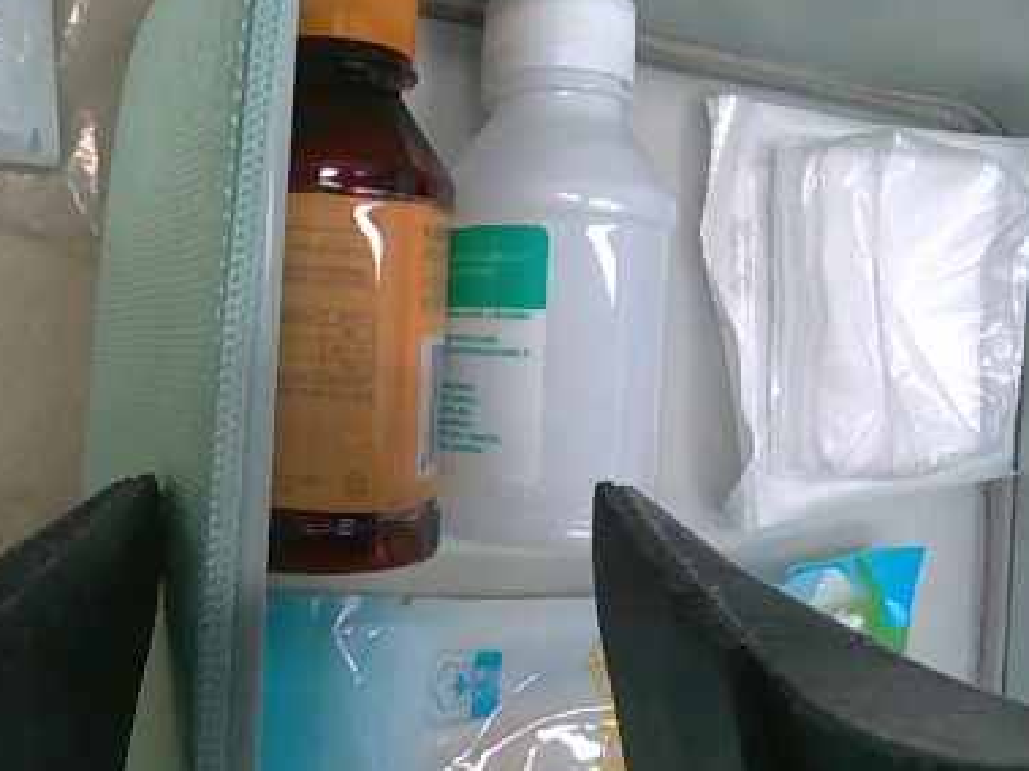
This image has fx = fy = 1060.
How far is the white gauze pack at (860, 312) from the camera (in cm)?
25.1
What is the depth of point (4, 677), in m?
0.092
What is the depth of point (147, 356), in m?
0.151
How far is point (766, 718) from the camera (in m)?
0.077
